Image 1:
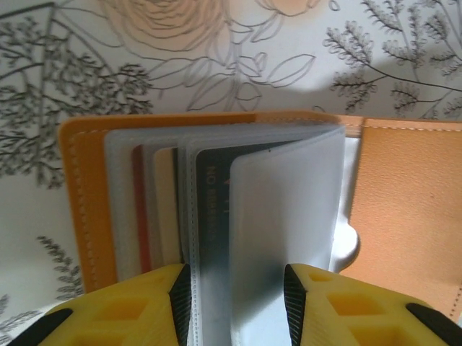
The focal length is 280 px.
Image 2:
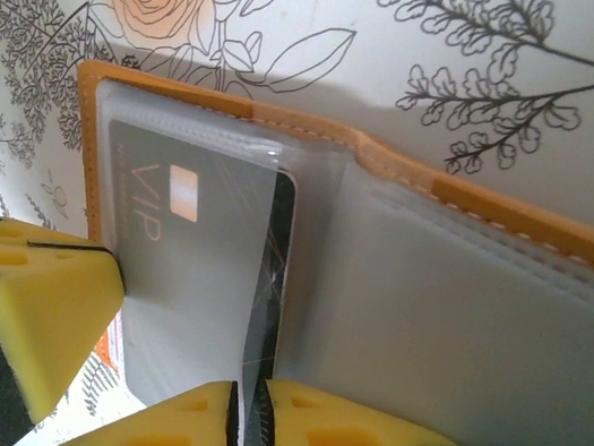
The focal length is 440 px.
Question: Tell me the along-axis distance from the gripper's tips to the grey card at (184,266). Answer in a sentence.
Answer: In the gripper's forward direction, the gap from the tips to the grey card at (184,266) measures 22 millimetres.

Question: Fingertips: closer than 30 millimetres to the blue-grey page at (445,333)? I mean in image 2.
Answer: No.

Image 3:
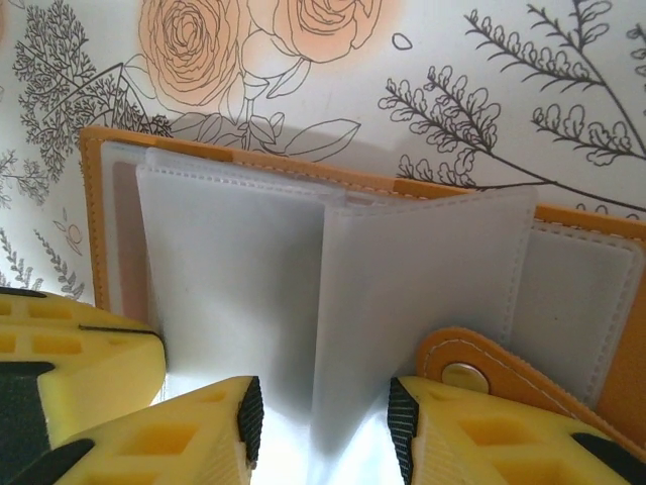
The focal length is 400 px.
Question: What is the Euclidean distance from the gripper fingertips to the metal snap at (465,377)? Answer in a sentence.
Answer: The gap between the jaw tips and the metal snap at (465,377) is about 32 millimetres.

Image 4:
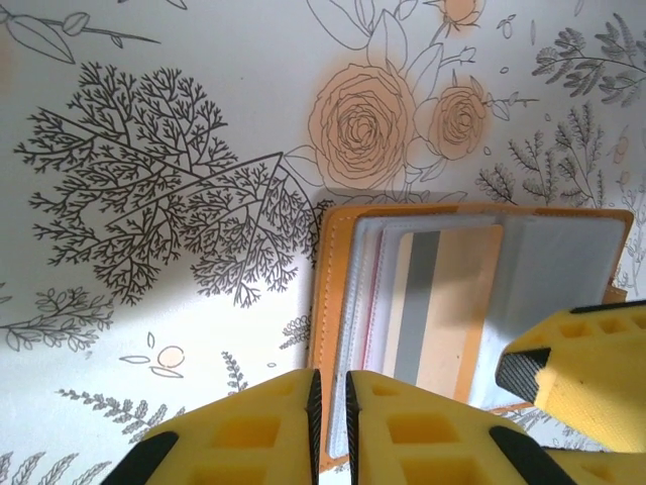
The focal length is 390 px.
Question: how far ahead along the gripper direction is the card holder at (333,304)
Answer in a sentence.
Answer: In the pointing direction, the distance still to close between the jaws and the card holder at (333,304) is 37 millimetres.

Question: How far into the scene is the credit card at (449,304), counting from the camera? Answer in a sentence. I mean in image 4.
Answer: Judging by eye, the credit card at (449,304) is 154 millimetres from the camera.

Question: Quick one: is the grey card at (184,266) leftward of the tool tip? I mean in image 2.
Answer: Yes.

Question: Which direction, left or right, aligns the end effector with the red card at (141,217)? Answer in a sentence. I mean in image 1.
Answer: To grasp the red card at (141,217), the jaws have to slide left.

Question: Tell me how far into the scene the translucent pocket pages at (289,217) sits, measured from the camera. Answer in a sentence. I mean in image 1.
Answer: The estimated depth of the translucent pocket pages at (289,217) from the camera is 97 millimetres.

